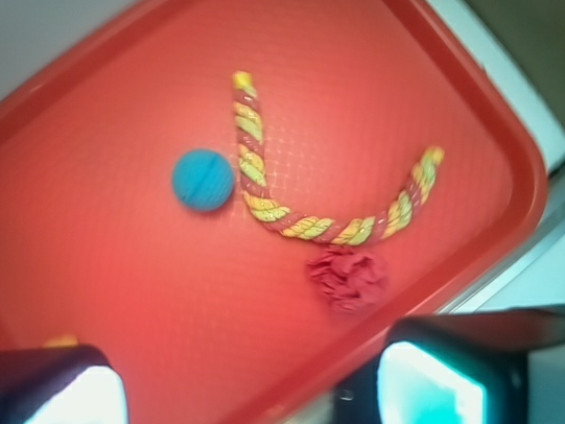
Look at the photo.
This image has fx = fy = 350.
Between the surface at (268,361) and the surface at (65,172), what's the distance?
19.8 cm
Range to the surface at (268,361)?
23.3 cm
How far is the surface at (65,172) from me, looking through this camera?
23.4 cm
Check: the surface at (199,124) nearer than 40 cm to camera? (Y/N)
Y
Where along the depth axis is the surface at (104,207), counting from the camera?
23.4 cm
